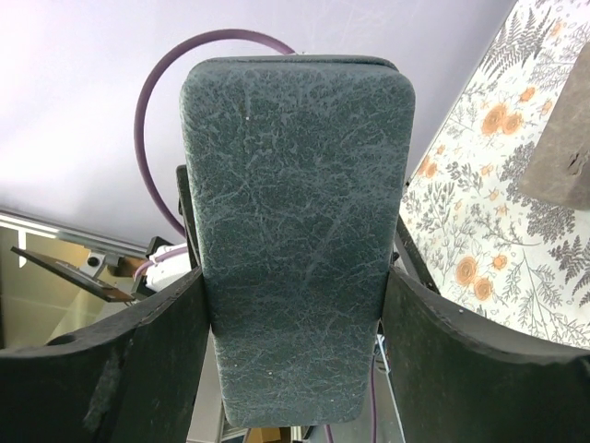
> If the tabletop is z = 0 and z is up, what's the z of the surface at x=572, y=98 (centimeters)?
3.5
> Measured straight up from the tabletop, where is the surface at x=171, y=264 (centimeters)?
37.0
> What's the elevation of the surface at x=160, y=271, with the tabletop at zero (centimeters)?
38.3
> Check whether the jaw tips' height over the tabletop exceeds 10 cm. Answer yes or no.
yes
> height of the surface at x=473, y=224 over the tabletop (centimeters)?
0.0
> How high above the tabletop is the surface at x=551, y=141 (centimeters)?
3.5
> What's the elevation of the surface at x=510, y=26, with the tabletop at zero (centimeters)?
0.0
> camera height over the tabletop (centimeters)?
33.0
